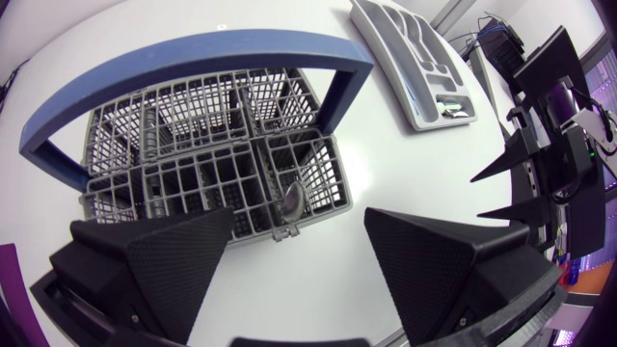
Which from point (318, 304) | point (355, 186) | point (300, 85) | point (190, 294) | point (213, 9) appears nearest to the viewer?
point (190, 294)

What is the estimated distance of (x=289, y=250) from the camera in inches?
10.06

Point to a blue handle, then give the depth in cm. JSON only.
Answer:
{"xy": [193, 60], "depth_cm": 6.4}

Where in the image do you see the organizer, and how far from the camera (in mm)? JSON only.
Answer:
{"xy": [415, 58], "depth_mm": 391}

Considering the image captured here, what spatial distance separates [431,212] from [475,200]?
0.173 metres

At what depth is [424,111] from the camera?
0.396 m

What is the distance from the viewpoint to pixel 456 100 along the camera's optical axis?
0.439 metres

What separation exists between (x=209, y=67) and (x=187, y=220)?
5.5 cm

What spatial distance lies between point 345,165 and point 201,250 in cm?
26.3

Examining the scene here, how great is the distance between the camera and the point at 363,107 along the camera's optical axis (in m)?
0.362

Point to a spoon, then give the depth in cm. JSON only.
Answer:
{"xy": [292, 202], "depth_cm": 13.6}

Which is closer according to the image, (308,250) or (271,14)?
(308,250)

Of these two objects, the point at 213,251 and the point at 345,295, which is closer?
the point at 213,251

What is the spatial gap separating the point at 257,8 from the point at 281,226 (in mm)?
463

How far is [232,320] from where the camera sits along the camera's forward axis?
206 millimetres

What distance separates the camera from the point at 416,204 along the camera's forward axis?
12.72 inches

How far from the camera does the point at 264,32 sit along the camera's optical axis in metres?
0.077

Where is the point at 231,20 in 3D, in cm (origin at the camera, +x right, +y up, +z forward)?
(-13.8, 27.8, 36.7)

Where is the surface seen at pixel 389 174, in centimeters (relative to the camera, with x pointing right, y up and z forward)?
(14.5, -2.8, 32.8)

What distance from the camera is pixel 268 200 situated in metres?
0.159
